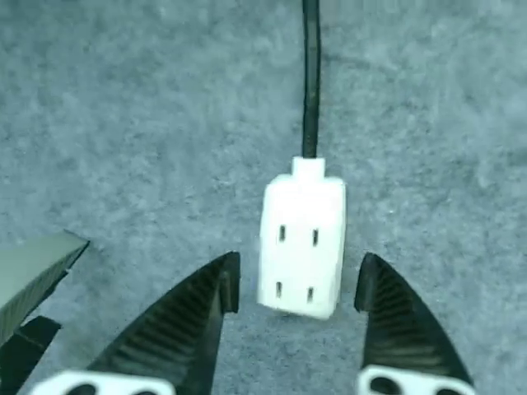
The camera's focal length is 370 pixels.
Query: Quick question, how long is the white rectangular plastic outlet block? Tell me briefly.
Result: Best guess, 5.8 centimetres.
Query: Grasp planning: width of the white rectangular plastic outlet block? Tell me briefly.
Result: roughly 3.1 centimetres
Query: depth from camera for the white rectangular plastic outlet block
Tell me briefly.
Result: Close to 13.2 centimetres.
